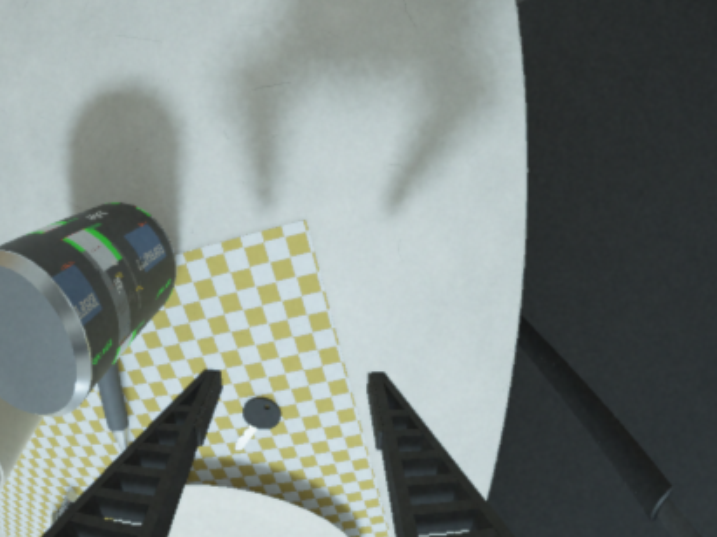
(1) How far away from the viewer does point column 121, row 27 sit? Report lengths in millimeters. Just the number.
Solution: 179
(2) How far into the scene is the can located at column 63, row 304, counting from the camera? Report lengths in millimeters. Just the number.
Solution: 116
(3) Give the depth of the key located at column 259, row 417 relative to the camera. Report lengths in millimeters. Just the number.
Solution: 256
